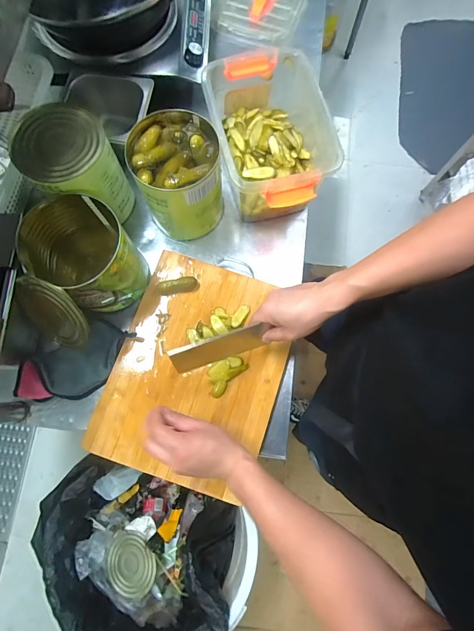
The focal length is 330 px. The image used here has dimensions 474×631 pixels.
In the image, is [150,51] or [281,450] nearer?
[281,450]

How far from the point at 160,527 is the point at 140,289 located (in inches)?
24.10

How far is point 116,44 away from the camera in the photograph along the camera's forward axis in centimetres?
66.7

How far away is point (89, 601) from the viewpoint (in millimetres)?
775

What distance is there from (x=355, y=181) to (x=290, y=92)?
1.001m

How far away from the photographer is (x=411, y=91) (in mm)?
1629

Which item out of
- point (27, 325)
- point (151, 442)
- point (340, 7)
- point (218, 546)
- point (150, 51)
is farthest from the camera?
point (340, 7)

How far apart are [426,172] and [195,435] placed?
1691 millimetres

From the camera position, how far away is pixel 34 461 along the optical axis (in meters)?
1.352

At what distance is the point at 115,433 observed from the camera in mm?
578

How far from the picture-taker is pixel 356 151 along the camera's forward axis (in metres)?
1.574

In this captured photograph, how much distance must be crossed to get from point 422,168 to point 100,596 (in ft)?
6.538

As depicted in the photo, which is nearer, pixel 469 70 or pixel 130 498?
pixel 130 498

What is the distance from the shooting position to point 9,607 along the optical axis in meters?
1.121

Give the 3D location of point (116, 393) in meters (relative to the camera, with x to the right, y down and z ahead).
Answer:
(-0.215, 0.140, 0.591)

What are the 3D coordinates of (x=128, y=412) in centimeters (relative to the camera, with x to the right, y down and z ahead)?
(-19.1, 17.1, 58.3)

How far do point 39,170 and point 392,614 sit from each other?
2.342 ft

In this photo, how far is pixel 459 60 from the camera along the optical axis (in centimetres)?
169.4

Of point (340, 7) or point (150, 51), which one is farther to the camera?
point (340, 7)

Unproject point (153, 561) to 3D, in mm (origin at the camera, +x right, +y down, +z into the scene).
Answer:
(-209, 615, 826)

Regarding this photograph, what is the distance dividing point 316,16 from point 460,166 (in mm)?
823

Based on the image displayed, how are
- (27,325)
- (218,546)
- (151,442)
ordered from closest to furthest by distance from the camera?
(151,442), (27,325), (218,546)

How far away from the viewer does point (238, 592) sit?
760 mm
